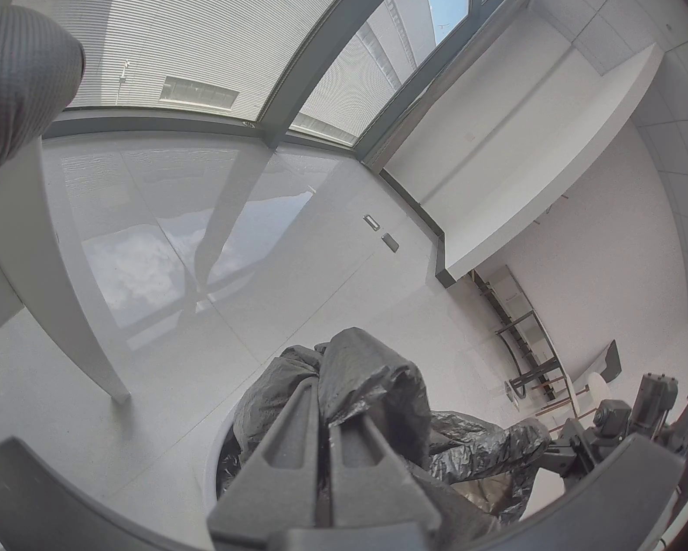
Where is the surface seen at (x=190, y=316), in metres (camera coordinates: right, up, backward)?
(-0.309, -0.088, -0.393)

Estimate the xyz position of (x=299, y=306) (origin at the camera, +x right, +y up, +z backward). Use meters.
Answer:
(-0.122, -0.085, -0.613)

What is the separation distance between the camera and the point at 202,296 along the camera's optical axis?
1.424 ft

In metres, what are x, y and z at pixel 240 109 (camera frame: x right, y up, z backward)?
(-0.496, 0.824, -0.871)

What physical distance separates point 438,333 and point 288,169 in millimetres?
1125

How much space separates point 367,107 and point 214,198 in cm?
185.2

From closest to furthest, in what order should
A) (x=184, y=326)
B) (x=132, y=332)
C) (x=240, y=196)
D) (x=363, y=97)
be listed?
(x=132, y=332)
(x=184, y=326)
(x=240, y=196)
(x=363, y=97)

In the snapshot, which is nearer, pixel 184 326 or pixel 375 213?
pixel 184 326

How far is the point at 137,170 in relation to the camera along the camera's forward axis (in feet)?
1.446

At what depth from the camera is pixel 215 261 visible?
50.2 centimetres

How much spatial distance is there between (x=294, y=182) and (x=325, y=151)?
0.905 meters

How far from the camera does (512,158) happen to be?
1.950m

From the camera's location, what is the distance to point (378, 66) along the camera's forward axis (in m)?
1.309

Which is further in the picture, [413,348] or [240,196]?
[413,348]

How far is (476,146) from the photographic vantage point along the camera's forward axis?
2.078 m

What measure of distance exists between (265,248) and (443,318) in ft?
3.473

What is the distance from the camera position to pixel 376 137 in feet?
7.105

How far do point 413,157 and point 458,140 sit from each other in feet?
1.817

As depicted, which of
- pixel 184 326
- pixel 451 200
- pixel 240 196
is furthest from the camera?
pixel 451 200

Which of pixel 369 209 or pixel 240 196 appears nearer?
pixel 240 196

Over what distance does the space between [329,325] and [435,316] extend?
2.504ft

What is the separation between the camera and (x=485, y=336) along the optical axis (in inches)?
66.56

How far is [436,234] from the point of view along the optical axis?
2606mm
